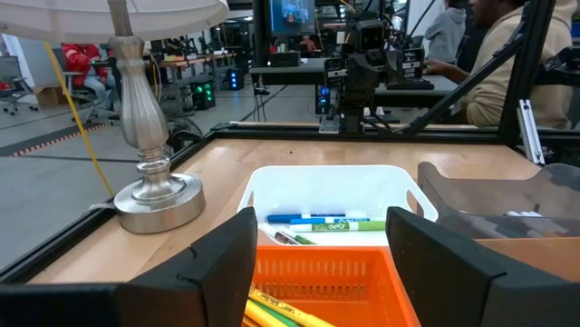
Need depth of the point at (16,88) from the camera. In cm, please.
approximately 451.7 cm
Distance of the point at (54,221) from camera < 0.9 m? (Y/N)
N
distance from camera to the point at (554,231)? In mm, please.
approximately 356 mm
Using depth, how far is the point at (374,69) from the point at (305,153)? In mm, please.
approximately 230 mm
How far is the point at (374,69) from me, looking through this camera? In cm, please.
approximately 54.3 cm
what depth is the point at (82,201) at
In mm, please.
approximately 2289 mm
